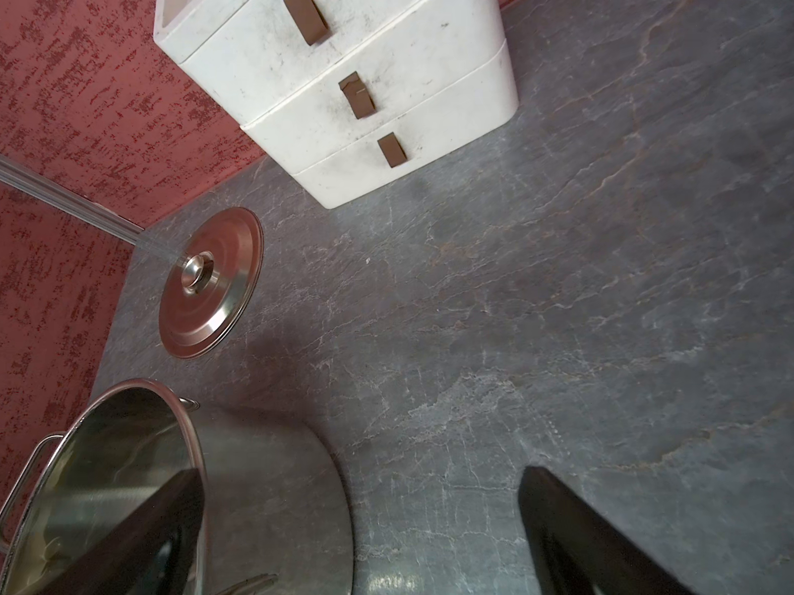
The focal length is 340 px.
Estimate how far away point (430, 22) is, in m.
0.285
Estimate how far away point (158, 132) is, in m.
0.632
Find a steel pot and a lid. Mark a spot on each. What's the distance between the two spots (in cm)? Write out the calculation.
Steel pot: pixel (276, 530), depth ≈ 23.5 cm
Lid: pixel (212, 278), depth ≈ 56.5 cm
Offset across the image ≈ 25.6 cm
Depth offset = 56.5 - 23.5 = 33.0 cm
Total distance = √(offset across the image² + depth offset²) = √(25.6² + 33.0²) = 41.8 cm
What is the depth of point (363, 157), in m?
0.404
